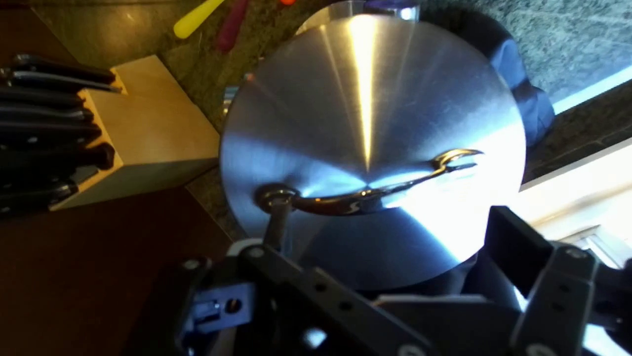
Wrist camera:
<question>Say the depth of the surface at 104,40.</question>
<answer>20.4 inches</answer>
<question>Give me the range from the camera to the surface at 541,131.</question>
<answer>20.3 inches</answer>
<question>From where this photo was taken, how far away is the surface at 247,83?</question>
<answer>7.9 inches</answer>
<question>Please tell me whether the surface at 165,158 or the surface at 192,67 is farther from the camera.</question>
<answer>The surface at 192,67</answer>
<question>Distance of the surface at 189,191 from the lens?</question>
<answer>24.7 inches</answer>
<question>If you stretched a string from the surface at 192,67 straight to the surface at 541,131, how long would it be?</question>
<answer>20.2 inches</answer>
